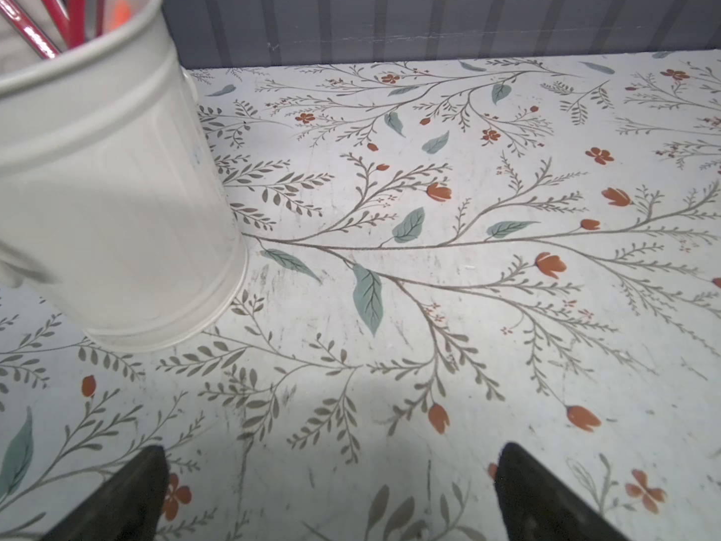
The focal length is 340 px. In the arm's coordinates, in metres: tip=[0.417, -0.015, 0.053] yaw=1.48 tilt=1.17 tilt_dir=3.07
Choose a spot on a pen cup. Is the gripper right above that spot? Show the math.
Pen cup: at (49, 167)
Where the gripper would land: (337, 487)
Error right in the image ~ -0.072 m
Error up in the image ~ 0.057 m
Image right, in the arm's axes = (cos(yaw), sin(yaw)) = (cos(1.48), sin(1.48)) = (0.091, 0.996)
Image up, in the arm's axes = (-sin(yaw), cos(yaw)) = (-0.996, 0.091)
Move = error right * image right + error up * image up = -0.072 * (0.091, 0.996) + 0.057 * (-0.996, 0.091) = (-0.063, -0.067) m
Goal = tip + move = (0.417, -0.015) + (-0.063, -0.067) = (0.354, -0.082) m
Distance to move = sqrt((-0.063)**2 + (-0.067)**2) = 0.092 m
Lined up (within 0.02 m)? 0.092 >= 0.02, so no
